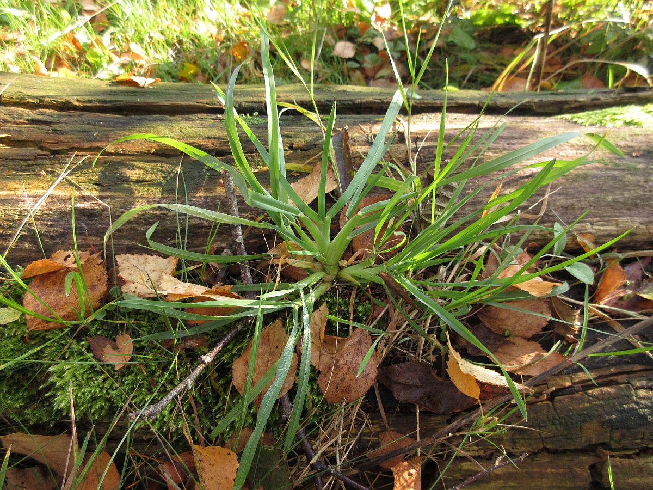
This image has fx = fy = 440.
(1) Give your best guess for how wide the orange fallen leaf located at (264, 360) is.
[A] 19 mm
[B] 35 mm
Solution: [B]
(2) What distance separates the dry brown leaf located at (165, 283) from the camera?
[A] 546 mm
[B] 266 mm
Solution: [B]
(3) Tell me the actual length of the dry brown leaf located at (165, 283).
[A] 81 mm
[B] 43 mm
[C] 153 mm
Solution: [A]
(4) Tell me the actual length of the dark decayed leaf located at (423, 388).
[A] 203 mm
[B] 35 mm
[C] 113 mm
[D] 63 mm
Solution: [D]
